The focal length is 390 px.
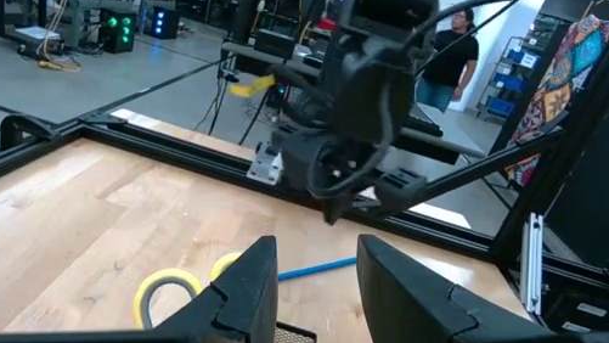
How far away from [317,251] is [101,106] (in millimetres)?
3018

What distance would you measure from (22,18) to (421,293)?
16.321 feet

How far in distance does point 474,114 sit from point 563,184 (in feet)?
15.564

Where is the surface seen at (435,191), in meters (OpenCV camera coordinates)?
(0.205, 0.032, 0.630)

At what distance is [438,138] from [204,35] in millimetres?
4965

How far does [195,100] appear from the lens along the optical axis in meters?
3.821

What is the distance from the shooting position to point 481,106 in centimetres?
494.4

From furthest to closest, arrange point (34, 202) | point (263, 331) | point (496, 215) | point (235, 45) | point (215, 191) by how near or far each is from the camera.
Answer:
1. point (496, 215)
2. point (235, 45)
3. point (215, 191)
4. point (34, 202)
5. point (263, 331)

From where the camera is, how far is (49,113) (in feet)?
8.611

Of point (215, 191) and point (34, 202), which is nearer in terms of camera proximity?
point (34, 202)

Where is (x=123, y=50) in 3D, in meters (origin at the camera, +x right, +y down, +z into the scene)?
(-2.221, -1.481, 4.702)

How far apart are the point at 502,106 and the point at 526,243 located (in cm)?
475.1

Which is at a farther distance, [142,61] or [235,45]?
[142,61]

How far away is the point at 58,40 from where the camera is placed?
3729 millimetres

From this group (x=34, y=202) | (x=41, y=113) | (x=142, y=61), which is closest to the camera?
(x=34, y=202)

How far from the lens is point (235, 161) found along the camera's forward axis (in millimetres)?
682

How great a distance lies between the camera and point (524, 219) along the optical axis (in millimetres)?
638

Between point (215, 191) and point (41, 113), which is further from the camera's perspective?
point (41, 113)

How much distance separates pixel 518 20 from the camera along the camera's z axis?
463.7 centimetres

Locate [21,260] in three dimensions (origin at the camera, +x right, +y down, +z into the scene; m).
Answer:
(-0.273, 0.086, 0.358)

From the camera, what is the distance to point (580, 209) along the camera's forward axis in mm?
3394

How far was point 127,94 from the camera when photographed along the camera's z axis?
11.291 ft

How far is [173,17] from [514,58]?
13.837 feet
